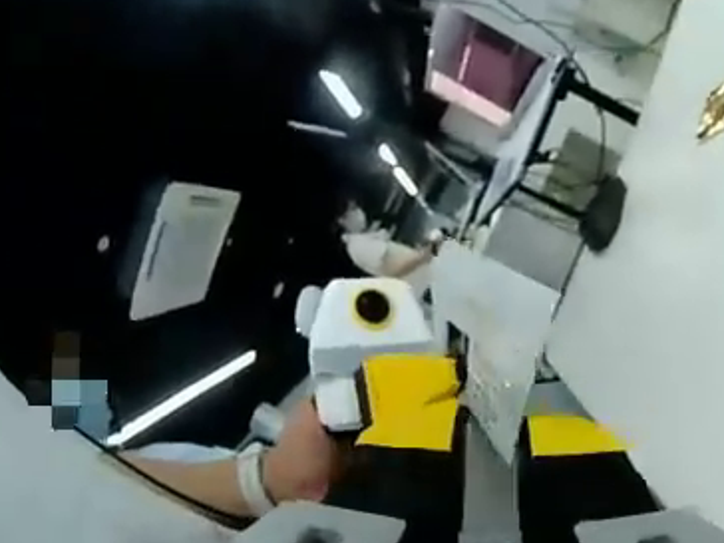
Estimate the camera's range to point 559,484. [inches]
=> Approx. 2.5 in
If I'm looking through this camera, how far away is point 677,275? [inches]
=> Approx. 9.5 in
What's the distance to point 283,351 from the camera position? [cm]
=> Approx. 539.0 cm
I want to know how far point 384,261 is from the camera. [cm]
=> Approx. 232.4 cm
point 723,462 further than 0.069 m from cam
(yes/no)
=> Yes
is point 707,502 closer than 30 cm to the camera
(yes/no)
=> Yes
